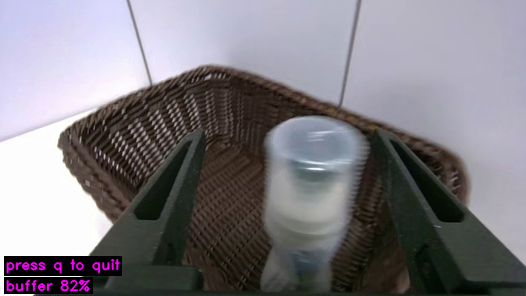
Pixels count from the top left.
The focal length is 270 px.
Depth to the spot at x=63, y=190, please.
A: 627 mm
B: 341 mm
B
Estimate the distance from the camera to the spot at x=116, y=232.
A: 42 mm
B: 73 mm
B
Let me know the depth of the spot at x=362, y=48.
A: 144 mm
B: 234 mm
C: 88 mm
B
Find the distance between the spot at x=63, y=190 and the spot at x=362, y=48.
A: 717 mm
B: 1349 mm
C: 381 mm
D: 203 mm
C
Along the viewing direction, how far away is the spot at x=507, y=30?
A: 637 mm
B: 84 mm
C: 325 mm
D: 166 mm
D
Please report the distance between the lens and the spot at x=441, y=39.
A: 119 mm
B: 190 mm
B
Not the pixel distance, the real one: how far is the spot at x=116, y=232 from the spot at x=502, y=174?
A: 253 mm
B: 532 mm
A
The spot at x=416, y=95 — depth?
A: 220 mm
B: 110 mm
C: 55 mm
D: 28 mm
A
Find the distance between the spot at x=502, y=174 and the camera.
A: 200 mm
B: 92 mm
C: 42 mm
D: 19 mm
A
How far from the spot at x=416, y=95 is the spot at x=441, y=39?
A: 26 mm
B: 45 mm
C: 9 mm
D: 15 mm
B
